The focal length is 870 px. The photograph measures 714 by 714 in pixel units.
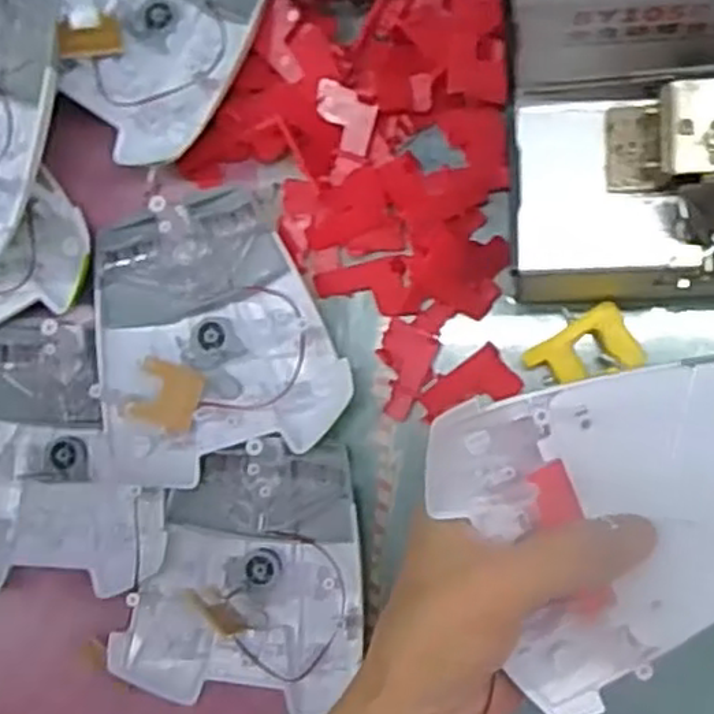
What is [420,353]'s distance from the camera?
346 mm

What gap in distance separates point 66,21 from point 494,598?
0.287 meters

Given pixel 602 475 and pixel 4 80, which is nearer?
pixel 602 475

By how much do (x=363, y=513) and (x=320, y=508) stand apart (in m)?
0.018

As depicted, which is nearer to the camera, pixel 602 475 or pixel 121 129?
pixel 602 475

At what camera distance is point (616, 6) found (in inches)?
8.41

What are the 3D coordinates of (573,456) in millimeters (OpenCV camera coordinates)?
(66, 30, 257)

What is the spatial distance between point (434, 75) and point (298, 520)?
0.181 metres

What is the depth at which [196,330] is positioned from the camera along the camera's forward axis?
0.362 m

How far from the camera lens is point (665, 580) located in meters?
0.257

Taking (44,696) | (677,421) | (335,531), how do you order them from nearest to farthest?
(677,421)
(335,531)
(44,696)

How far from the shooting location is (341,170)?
349 millimetres

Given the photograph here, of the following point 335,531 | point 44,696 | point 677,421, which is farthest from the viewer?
point 44,696

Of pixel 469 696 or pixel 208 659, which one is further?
pixel 208 659

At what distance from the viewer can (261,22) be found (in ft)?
1.171

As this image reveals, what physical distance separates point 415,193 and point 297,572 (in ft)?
0.520

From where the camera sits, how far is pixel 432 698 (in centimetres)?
25.3

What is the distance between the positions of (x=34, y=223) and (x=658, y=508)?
0.263 metres

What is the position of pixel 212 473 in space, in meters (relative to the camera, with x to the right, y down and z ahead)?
(-0.059, 0.048, 0.361)

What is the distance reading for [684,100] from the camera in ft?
0.785

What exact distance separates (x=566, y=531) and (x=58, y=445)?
8.72 inches

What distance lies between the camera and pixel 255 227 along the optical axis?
0.358 meters

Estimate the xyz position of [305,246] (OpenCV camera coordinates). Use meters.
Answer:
(-0.020, -0.044, 0.362)
